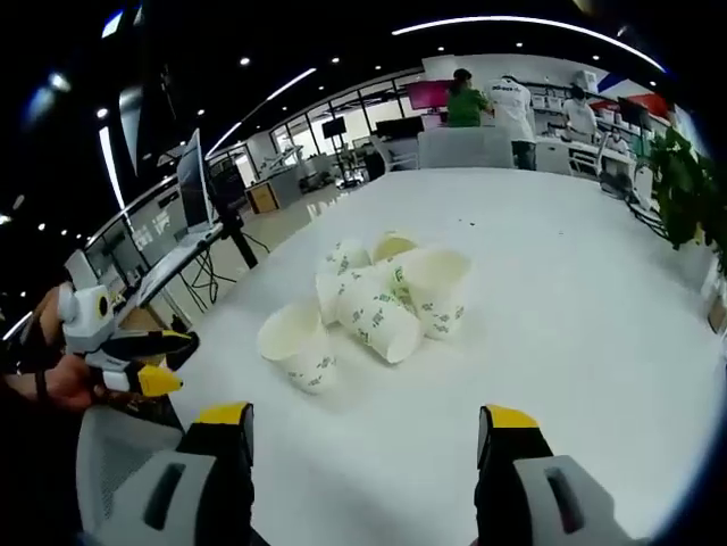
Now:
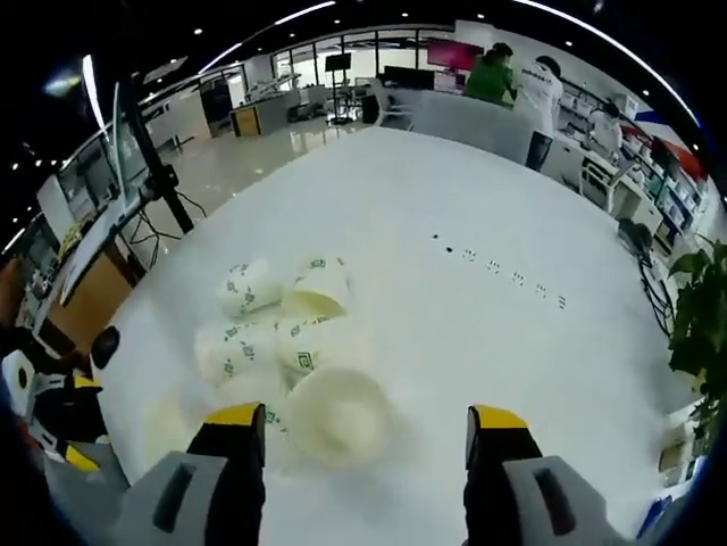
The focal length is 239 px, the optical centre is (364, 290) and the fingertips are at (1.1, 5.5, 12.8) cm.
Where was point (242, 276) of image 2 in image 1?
[338, 250]
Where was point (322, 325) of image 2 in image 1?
[407, 253]
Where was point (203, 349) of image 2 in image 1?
[324, 286]
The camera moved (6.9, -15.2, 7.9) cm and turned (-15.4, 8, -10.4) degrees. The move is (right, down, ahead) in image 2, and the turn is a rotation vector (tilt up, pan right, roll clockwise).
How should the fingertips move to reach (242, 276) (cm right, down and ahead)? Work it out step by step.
In image 1: (338, 250)
Lens distortion: small
With the camera's turn undone = (338, 250) rotated by (15.4, -8, 10.4) degrees = (314, 169)
Disparity in y = 169 - 276 = -107 px
Pixels from centre = 169 - 290 = -121 px
Depth = (focal length * move down - pixels from centre * move ahead) / disparity = (239 * (-15.2) - (-121) * 7.9) / (-107) = (-3632.8 - (-955.9)) / (-107) = -2676.9 / (-107) = 25.0 cm
Right of the camera ~ -14.0 cm
Down from the camera ~ -1.5 cm
From the fingertips = (right, down, depth) - fingertips = (-14.0, -1.5, 25.0) - (1.1, 5.5, 12.8) = (-15.1, -7.0, 12.2) cm
Is that point where the fingertips would close? no
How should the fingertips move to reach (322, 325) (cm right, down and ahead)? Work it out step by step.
In image 1: (407, 253)
Lens distortion: small
With the camera's turn undone = (407, 253) rotated by (15.4, -8, 10.4) degrees = (388, 190)
Disparity in y = 190 - 325 = -135 px
Pixels from centre = 190 - 290 = -100 px
Depth = (focal length * move down - pixels from centre * move ahead) / disparity = (239 * (-15.2) - (-100) * 7.9) / (-135) = (-3632.8 - (-790)) / (-135) = -2842.8 / (-135) = 21.1 cm
Right of the camera ~ -3.8 cm
Down from the camera ~ 3.2 cm
From the fingertips = (right, down, depth) - fingertips = (-3.8, 3.2, 21.1) - (1.1, 5.5, 12.8) = (-4.9, -2.3, 8.3) cm
Is that point where the fingertips would close? no
